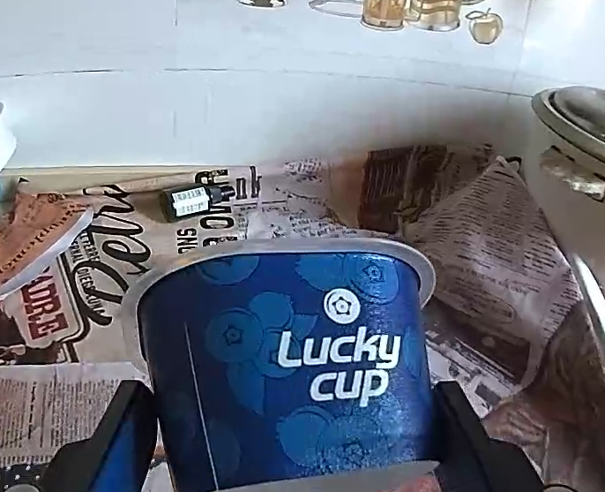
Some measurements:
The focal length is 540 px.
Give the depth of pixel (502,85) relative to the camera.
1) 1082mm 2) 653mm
2)

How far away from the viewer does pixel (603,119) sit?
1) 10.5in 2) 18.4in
2)

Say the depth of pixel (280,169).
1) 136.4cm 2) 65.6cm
2)

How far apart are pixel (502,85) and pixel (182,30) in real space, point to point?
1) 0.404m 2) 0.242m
1)

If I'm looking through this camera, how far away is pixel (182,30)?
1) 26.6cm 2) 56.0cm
2)

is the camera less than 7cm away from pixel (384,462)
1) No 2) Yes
1)

